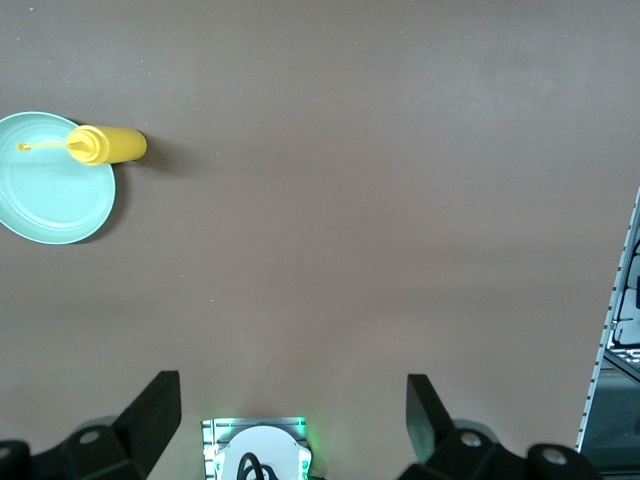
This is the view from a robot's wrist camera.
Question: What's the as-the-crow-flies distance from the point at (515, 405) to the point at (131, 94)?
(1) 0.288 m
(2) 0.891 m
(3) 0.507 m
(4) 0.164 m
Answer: 2

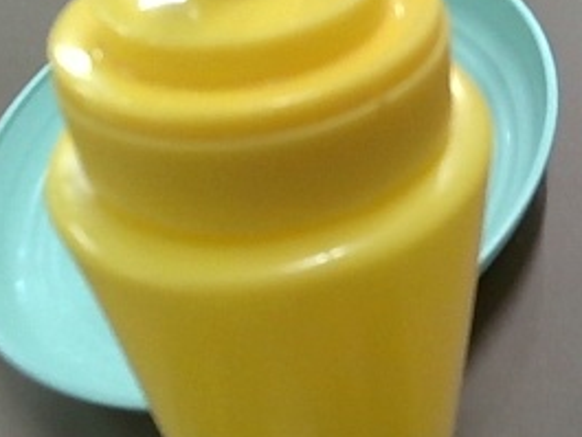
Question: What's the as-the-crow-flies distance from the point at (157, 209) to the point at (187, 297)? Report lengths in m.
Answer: 0.008 m

